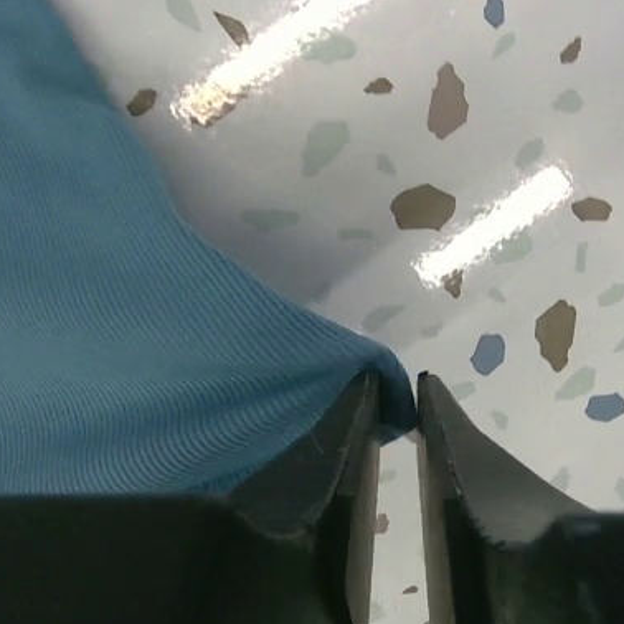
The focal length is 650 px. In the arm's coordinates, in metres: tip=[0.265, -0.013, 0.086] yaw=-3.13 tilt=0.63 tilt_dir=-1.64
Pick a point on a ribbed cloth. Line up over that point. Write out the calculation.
Ribbed cloth: at (61, 342)
Spot straight below the gripper: (396, 390)
Gap right in the picture ≈ -0.103 m
Gap up in the picture ≈ -0.005 m (measured parallel to the ground, though from here the point appears above the landing spot)
Picture right, in the arm's axes = (cos(yaw), sin(yaw)) = (cos(-3.13), sin(-3.13)) = (-1.000, -0.012)
Picture up, in the arm's axes = (-sin(yaw), cos(yaw)) = (0.012, -1.000)
Move = gap right * picture right + gap up * picture up = -0.103 * (-1.000, -0.012) + (-0.005) * (0.012, -1.000) = (0.103, 0.006) m
New position = tip + move = (0.265, -0.013) + (0.103, 0.006) = (0.368, -0.007) m
Distance to move = sqrt(0.103^2 + 0.006^2) = 0.103 m
Lined up already (within 0.02 m)? 0.103 >= 0.02, so no
